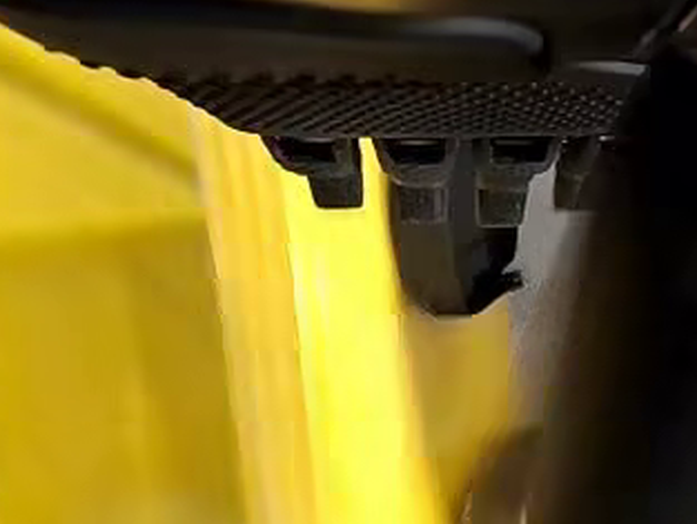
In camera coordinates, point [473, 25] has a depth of 57 mm.
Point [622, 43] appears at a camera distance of 57 mm.
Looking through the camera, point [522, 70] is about 66 mm away.
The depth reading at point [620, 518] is 67 mm.
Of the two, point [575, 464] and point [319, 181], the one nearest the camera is point [575, 464].
